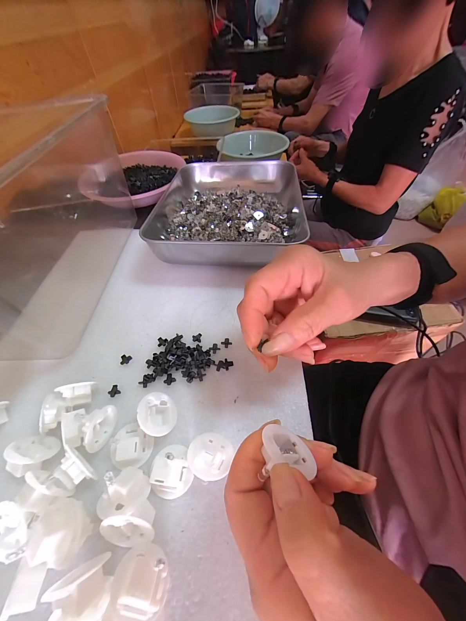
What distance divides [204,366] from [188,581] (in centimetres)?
13.7

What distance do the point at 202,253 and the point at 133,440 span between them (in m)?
0.20

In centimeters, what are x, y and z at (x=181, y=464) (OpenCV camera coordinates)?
(-3.8, 11.2, 17.0)

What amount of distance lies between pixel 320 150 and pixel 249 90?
63.02 inches

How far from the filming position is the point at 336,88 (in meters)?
1.18

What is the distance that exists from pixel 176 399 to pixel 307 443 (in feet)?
0.38

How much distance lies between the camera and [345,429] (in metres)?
0.32

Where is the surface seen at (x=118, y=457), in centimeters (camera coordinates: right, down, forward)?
(-8.4, 10.7, 17.0)

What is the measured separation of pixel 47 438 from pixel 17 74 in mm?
692

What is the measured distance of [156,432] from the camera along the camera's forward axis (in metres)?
0.17

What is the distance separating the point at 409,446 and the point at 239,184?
1.491ft

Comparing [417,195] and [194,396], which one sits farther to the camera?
[417,195]

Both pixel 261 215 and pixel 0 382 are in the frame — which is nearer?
pixel 0 382

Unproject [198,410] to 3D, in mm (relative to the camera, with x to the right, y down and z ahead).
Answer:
(-30, 87, 202)

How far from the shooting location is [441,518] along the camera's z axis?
0.664 ft

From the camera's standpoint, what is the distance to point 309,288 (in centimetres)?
16.9

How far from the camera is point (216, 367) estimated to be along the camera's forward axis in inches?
8.69

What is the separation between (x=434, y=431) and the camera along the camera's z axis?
0.24 meters

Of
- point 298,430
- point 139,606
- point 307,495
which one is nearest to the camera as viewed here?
point 307,495

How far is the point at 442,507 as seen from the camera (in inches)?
8.12

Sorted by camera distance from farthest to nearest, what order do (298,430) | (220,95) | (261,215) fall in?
(220,95)
(261,215)
(298,430)

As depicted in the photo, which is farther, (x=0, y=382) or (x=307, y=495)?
(x=0, y=382)

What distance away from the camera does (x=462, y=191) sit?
147.1 cm
